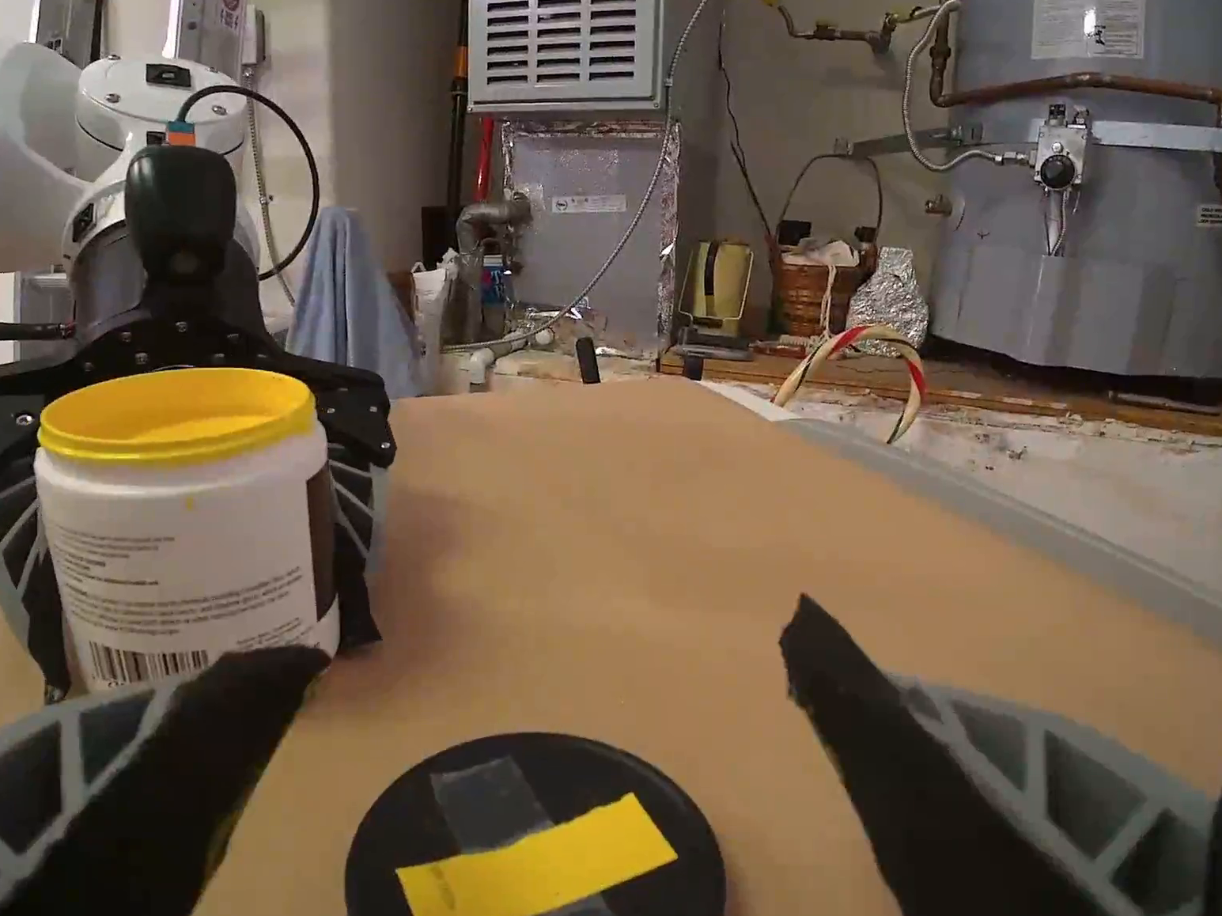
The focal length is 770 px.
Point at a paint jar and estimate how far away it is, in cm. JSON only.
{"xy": [183, 479], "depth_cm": 15.8}
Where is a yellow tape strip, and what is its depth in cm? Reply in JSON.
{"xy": [465, 893], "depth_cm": 13.6}
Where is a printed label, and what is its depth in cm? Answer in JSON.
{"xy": [563, 202], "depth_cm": 151.6}
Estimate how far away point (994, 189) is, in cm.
130.2
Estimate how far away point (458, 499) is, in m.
0.334
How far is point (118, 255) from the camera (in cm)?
26.4
